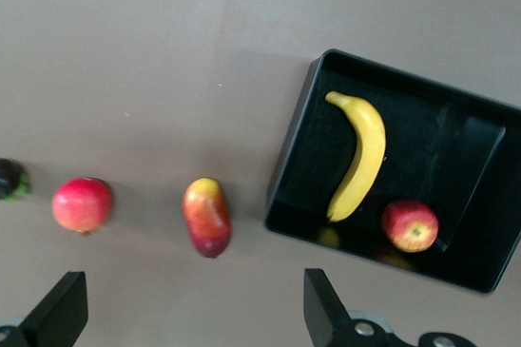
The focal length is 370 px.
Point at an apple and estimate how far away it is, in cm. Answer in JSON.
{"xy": [411, 224], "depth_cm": 50.5}
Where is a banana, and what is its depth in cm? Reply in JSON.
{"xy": [362, 115], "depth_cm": 50.2}
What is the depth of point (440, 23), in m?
0.51
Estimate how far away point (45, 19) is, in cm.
52.7
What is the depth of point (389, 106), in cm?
53.4
